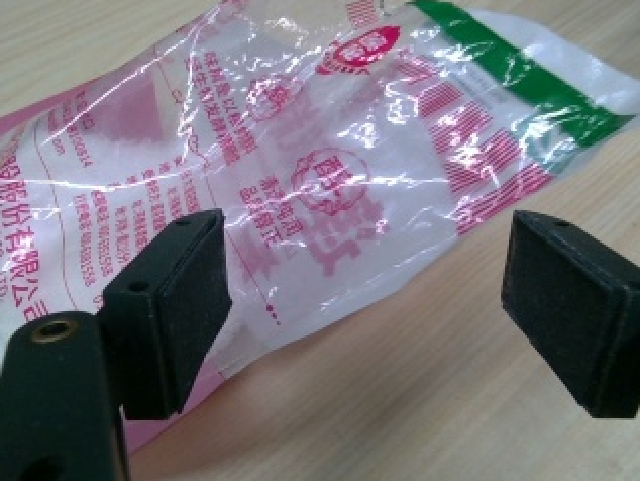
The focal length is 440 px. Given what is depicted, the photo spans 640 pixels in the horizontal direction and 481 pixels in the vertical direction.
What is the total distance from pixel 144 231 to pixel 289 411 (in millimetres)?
68

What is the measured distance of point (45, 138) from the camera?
0.138 m

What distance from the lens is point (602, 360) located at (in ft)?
0.231

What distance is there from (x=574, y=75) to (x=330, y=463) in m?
0.127

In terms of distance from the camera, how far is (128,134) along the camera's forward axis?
0.445 ft

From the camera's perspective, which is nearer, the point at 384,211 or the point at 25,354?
the point at 25,354

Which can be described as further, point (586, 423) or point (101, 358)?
point (586, 423)

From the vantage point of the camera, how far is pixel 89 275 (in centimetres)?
11.8

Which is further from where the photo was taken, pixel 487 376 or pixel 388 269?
pixel 487 376

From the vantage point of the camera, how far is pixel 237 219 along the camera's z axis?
0.374 feet

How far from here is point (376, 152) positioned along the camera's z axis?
11.7 centimetres

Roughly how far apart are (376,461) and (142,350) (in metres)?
0.083

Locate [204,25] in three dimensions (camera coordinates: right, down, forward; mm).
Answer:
(-36, -68, 139)

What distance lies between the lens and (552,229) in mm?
87

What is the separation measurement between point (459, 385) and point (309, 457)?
5.0 cm

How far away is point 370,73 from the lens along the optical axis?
0.133m

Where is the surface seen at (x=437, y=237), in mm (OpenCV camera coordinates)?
(29, -1, 107)
